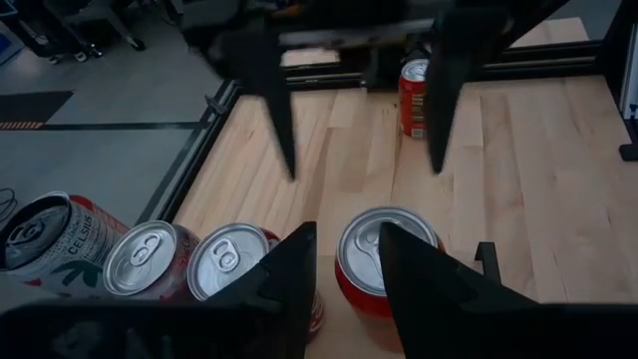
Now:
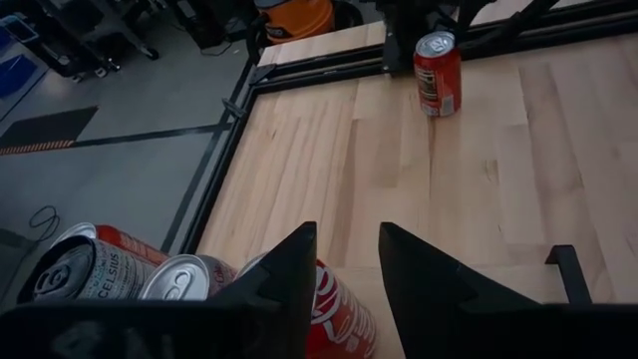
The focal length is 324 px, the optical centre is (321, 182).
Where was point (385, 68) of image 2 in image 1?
[362, 82]
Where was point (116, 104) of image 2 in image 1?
[94, 90]
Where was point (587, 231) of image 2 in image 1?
[522, 244]
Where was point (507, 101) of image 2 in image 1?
[468, 124]
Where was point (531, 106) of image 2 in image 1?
[488, 130]
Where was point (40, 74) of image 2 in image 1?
[14, 51]
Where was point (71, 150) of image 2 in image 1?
[38, 132]
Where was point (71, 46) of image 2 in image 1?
[52, 26]
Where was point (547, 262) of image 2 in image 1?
[476, 258]
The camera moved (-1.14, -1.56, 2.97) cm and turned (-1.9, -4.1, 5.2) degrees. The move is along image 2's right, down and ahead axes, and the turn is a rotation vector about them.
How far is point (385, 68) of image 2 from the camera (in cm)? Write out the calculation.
Match in image 1: (362, 82)
Lens distortion: small
Corrected for the turn = (362, 82) rotated by (1.9, 4.1, -5.2) degrees = (376, 65)
Parallax in x = 376 - 385 = -9 px, too small to triangulate
Depth by eye ≈ 60.7 cm
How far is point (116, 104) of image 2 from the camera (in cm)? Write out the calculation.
Match in image 1: (94, 90)
Lens distortion: small
Corrected for the turn = (94, 90) rotated by (1.9, 4.1, -5.2) degrees = (118, 102)
Parallax in x = 118 - 116 = 2 px, too small to triangulate
Depth by eye ≈ 301.4 cm
